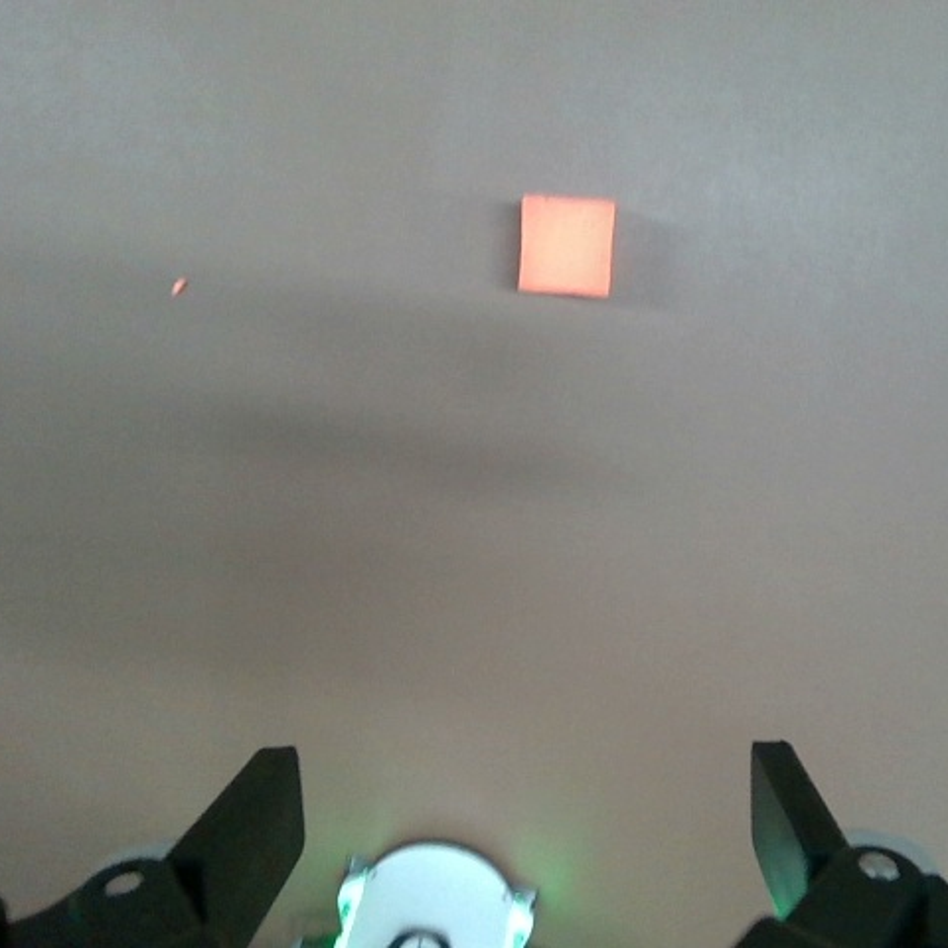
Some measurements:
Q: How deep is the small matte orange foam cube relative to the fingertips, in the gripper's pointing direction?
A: About 0.396 m.
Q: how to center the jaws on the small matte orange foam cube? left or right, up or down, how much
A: 0.006 m to the right, then 0.187 m up.
